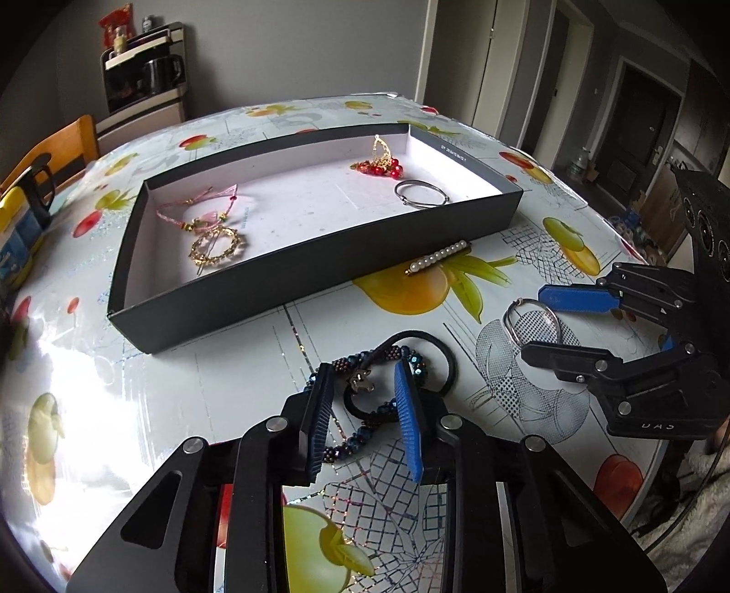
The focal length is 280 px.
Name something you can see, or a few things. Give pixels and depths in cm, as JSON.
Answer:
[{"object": "black tray", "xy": [320, 256], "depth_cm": 14.3}, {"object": "table", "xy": [137, 411], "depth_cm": 10.6}]

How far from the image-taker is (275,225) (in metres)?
0.20

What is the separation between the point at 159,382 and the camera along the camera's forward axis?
119 mm

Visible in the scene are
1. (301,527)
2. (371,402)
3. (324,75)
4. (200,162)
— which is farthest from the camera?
(324,75)

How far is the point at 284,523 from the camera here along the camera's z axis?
3.42 inches

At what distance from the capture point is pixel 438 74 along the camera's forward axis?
1.52m

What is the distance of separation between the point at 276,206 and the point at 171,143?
36.9cm

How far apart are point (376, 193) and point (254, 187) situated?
11.4 cm

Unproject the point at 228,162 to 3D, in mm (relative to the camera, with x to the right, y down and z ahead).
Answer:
(-129, -132, 219)

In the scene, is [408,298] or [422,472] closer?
[422,472]

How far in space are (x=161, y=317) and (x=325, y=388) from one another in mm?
94

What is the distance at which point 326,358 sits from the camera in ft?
0.46

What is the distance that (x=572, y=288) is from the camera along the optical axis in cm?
15.0

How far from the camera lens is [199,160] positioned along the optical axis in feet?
0.66

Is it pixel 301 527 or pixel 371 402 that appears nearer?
pixel 301 527

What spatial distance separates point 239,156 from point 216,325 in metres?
0.17

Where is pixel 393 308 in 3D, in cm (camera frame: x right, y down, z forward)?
(1.6, 0.3, 16.2)

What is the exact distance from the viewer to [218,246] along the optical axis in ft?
0.60
